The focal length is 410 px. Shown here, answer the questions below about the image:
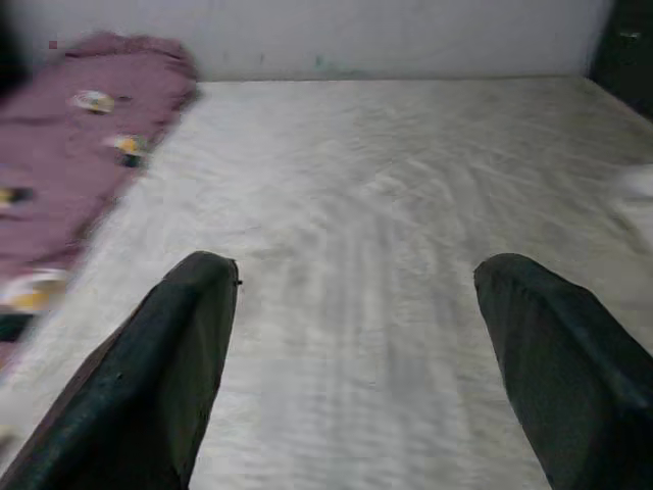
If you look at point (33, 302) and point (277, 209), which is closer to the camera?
point (33, 302)

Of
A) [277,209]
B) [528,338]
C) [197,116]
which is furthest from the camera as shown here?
[197,116]

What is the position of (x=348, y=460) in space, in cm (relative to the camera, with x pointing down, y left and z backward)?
(22.0, -2.3, -42.0)

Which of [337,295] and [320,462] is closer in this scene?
[320,462]

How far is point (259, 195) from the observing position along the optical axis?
802 mm

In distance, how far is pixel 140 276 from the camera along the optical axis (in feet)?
2.113

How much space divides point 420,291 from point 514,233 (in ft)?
0.722

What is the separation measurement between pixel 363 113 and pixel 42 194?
740mm

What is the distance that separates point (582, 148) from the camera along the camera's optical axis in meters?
0.902

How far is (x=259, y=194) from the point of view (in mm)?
806

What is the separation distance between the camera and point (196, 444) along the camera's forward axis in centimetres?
7.7

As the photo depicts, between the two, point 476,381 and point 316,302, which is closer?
point 476,381

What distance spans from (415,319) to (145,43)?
1.162 m

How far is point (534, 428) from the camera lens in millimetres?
81

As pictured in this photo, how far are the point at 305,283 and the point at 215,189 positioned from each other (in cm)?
32.6

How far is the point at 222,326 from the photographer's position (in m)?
0.092

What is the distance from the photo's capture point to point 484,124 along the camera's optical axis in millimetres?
1009

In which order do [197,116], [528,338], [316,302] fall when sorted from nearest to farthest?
[528,338], [316,302], [197,116]

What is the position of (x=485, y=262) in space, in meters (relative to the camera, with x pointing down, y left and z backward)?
(0.005, -0.041, -0.107)

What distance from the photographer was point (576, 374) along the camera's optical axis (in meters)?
0.067

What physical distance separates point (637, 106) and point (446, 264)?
78.5cm

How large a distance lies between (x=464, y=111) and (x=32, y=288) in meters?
0.989

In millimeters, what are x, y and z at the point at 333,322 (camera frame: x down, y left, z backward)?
(108, -10, -559)
